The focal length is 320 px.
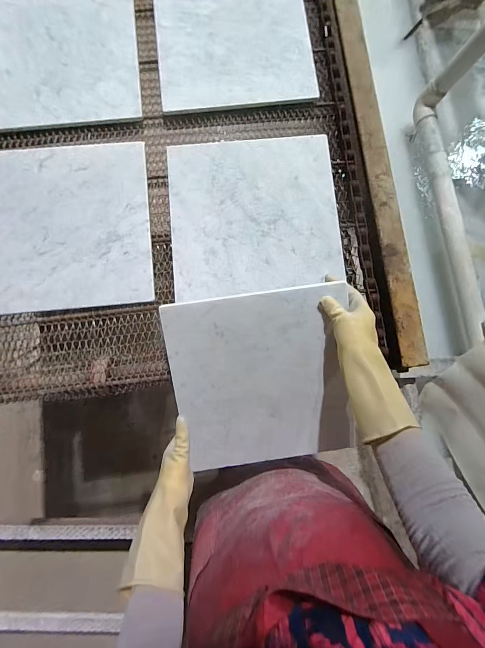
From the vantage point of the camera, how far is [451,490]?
34.8 cm

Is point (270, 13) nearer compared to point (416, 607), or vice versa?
point (416, 607)

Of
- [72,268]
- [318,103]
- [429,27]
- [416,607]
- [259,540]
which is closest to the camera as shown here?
[416,607]

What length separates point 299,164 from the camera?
0.592 metres

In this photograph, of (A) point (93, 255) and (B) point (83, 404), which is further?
(B) point (83, 404)

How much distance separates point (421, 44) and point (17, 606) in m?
2.911

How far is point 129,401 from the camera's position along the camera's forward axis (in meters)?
1.195

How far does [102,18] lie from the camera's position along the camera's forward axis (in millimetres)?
636

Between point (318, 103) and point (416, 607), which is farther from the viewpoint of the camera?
point (318, 103)

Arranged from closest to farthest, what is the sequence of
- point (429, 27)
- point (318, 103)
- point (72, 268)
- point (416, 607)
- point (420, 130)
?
point (416, 607) < point (72, 268) < point (318, 103) < point (420, 130) < point (429, 27)

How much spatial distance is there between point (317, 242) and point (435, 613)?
0.494 meters

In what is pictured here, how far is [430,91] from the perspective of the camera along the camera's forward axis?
49.39 inches

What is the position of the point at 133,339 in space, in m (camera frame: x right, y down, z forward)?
(-0.192, 0.028, 0.566)

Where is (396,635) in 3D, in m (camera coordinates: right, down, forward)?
(0.105, 0.211, 0.218)

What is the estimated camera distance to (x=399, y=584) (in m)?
0.250

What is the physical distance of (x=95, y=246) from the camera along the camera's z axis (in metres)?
0.568

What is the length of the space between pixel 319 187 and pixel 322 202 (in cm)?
2.9

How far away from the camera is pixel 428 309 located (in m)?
1.350

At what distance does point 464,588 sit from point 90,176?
2.450ft

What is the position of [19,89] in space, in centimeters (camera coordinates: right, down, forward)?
(-42.0, -44.2, 60.5)

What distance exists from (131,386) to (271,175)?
1.502ft

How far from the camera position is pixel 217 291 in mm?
561

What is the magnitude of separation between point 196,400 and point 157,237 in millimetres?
301
